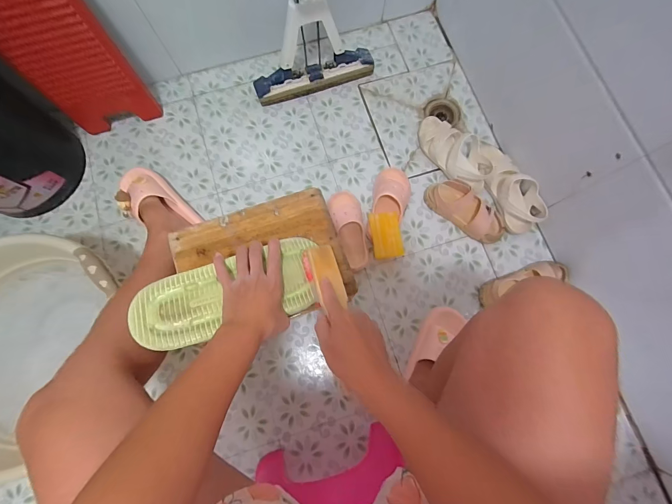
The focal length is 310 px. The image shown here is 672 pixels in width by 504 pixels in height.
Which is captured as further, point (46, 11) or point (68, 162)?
point (68, 162)

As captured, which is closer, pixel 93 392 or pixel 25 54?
pixel 93 392

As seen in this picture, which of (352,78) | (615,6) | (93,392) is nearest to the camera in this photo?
(93,392)

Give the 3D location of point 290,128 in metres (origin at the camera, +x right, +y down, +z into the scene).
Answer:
(-0.127, -0.344, 0.870)

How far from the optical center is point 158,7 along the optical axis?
29.31 inches

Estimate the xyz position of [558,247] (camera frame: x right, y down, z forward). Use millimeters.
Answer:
(546, -11, 772)

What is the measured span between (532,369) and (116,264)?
2.966 ft

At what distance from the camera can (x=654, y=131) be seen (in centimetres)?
51.2

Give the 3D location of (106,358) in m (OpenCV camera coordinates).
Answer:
(-0.313, 0.145, 0.427)

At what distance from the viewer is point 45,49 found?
63.2 cm

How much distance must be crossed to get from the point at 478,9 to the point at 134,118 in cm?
97.2

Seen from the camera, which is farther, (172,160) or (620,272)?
(172,160)

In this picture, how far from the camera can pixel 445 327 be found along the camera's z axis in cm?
67.5

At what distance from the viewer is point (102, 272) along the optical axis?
592mm

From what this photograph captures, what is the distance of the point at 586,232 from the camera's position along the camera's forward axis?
68.6 cm

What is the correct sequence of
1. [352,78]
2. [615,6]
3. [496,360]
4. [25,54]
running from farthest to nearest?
[352,78] > [25,54] > [615,6] > [496,360]

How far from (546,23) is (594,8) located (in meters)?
0.10

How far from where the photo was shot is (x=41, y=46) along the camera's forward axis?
625mm

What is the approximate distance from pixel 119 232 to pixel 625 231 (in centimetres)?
112.0

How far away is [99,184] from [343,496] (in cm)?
90.4

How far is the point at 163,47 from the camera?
82.0 cm

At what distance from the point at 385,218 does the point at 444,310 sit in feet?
0.83

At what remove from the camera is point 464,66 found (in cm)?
93.1
